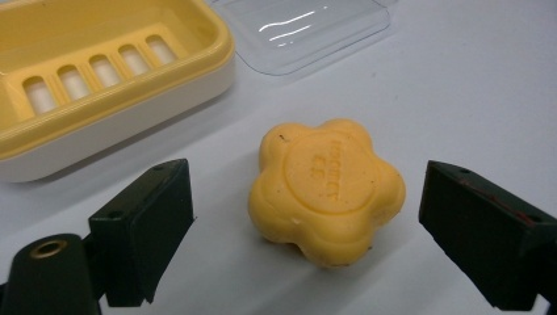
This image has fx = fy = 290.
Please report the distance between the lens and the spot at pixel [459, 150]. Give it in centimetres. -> Roughly 16.4 cm.
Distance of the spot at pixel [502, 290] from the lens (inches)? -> About 2.6 in.
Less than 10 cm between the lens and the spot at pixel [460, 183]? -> Yep.
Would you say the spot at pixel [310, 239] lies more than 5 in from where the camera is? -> Nope.
